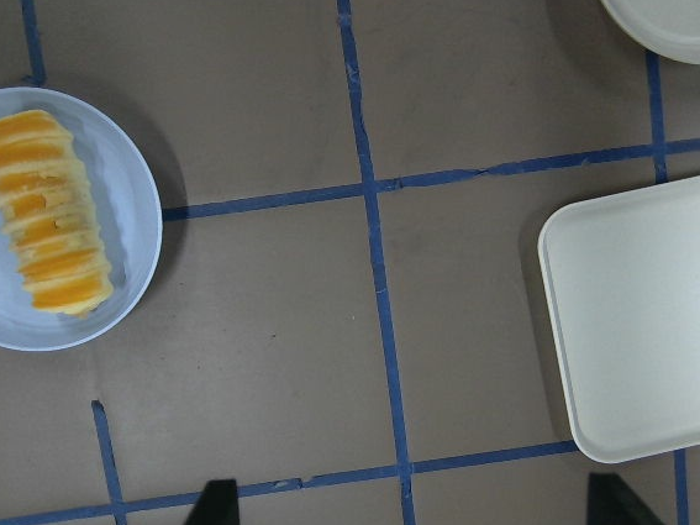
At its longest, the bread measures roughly 0.153 metres.
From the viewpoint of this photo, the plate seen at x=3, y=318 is 0.455 metres away.
